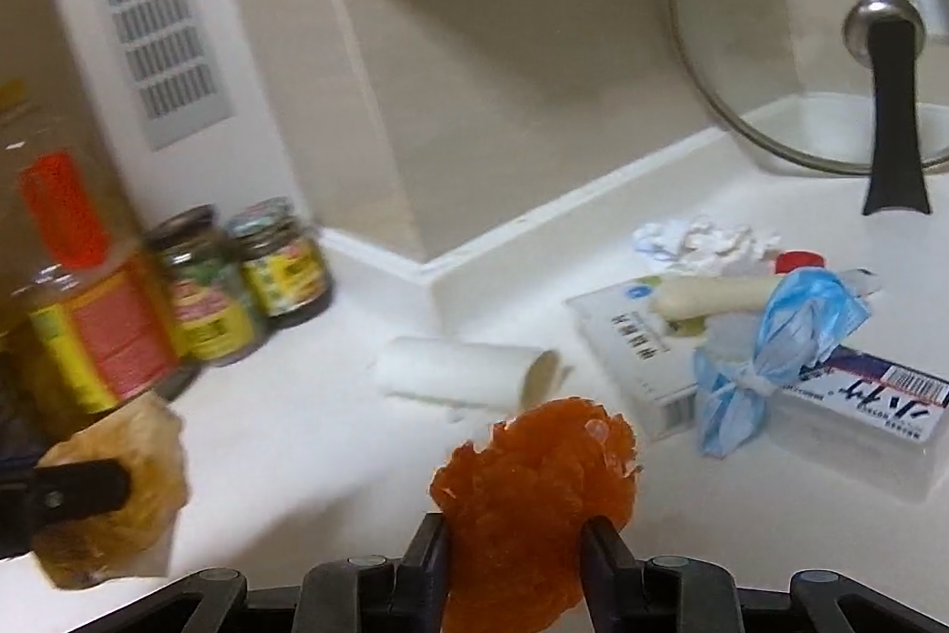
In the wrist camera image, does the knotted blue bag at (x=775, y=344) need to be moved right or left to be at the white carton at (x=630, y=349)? left
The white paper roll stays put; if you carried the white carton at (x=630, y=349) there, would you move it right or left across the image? left
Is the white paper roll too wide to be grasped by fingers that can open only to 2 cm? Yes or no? yes
